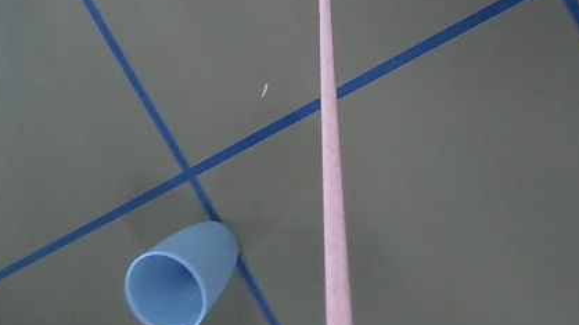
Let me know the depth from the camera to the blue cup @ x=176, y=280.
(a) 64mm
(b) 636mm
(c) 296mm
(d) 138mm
(b)
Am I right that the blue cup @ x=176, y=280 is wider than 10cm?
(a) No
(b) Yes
(a)
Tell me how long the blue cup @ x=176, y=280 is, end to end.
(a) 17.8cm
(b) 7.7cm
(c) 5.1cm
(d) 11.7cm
(d)
